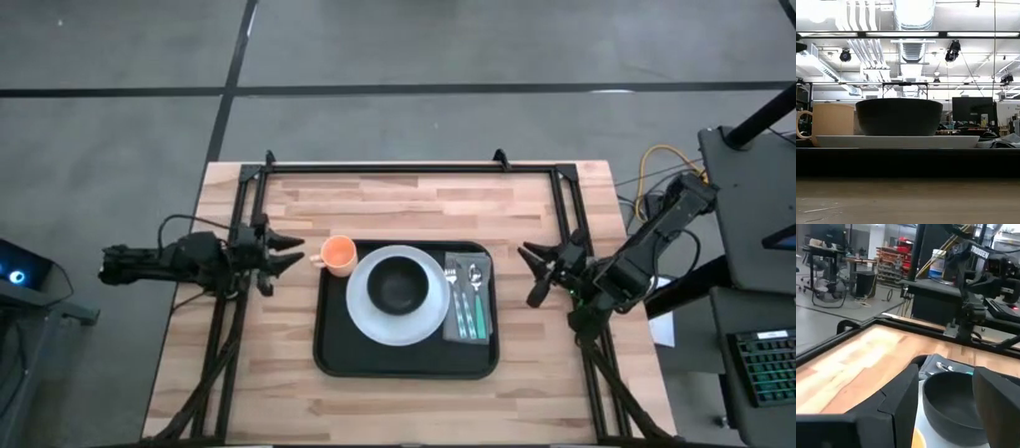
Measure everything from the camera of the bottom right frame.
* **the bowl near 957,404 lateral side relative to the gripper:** right
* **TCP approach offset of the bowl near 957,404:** 23.9 cm
